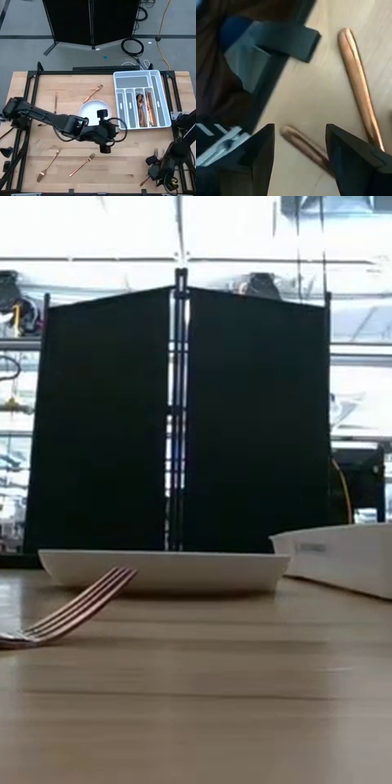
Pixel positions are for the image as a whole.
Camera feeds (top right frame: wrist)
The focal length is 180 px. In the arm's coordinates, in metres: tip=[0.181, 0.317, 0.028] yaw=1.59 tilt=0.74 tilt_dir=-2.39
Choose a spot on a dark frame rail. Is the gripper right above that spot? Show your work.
Dark frame rail: at (273, 60)
Going straight down, the gripper lands at: (317, 129)
Gap right in the picture ≈ -0.039 m
Gap up in the picture ≈ 0.061 m
Picture right, in the arm's axes = (cos(yaw), sin(yaw)) = (cos(1.59), sin(1.59)) = (-0.019, 1.000)
Picture up, in the arm's axes = (-sin(yaw), cos(yaw)) = (-1.000, -0.019)
Move = gap right * picture right + gap up * picture up = -0.039 * (-0.019, 1.000) + 0.061 * (-1.000, -0.019) = (-0.060, -0.040) m
Goal = tip + move = (0.181, 0.317) + (-0.060, -0.040) = (0.121, 0.277) m
Length of the move = sqrt((-0.060)^2 + (-0.040)^2) = 0.072 m
Lined up (within 0.02 m)? 0.072 >= 0.02, so no
